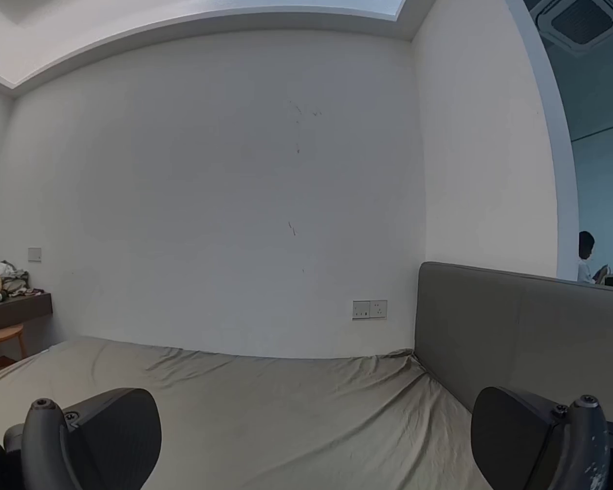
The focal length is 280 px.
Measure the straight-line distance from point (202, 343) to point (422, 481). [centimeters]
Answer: My estimate is 118.9 centimeters.
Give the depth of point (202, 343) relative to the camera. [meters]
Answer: Looks like 1.321 meters.
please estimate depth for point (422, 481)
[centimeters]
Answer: Estimated at 47.0 centimeters.
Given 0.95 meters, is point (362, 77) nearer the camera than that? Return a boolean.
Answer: false
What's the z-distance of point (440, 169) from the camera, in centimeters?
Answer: That's 117.9 centimeters.
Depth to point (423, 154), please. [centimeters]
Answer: Close to 134.2 centimeters.
